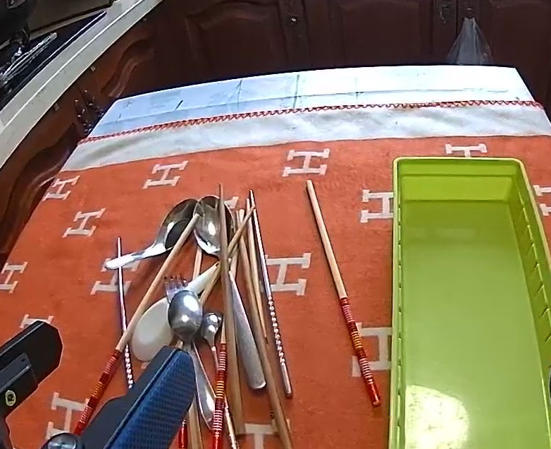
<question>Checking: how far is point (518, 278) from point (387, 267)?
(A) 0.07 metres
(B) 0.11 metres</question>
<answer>(B) 0.11 metres</answer>
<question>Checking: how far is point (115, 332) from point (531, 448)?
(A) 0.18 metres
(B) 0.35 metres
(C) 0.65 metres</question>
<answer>(B) 0.35 metres</answer>
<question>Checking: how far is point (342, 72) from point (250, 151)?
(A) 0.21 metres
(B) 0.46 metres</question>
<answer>(A) 0.21 metres</answer>
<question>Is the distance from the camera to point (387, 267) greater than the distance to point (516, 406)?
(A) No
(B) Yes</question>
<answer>(B) Yes</answer>
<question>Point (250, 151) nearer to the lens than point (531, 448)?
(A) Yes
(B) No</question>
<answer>(B) No</answer>
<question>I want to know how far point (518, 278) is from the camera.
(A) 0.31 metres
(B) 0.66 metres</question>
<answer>(A) 0.31 metres</answer>
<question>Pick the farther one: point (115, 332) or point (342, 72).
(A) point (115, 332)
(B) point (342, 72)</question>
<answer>(B) point (342, 72)</answer>
